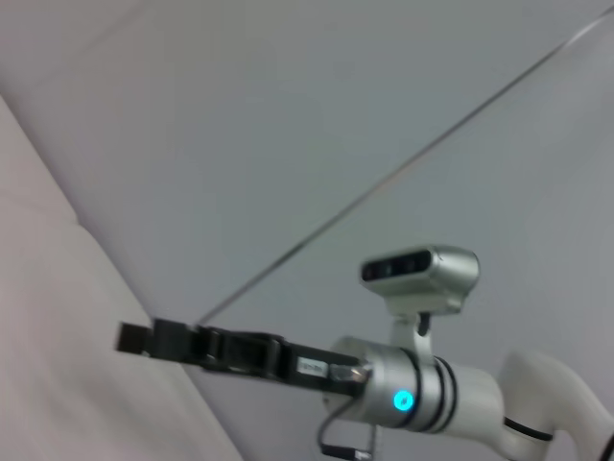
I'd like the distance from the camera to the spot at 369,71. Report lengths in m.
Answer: 0.738 metres.
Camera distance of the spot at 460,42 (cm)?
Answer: 73.0 centimetres.
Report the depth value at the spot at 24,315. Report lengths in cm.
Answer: 44.9 centimetres.
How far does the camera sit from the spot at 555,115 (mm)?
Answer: 705 millimetres.
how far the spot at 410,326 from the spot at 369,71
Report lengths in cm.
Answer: 41.2 centimetres.
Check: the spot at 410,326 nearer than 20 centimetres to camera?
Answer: No.
